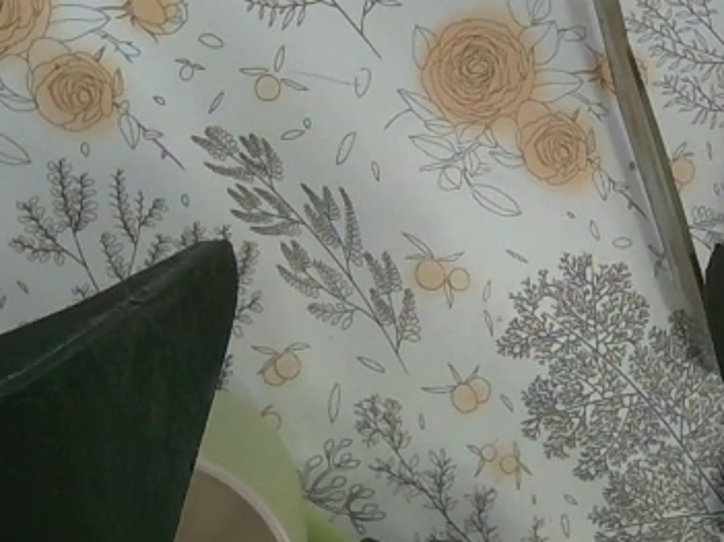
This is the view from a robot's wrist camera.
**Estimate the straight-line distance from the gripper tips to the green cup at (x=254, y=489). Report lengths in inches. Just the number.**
3.4

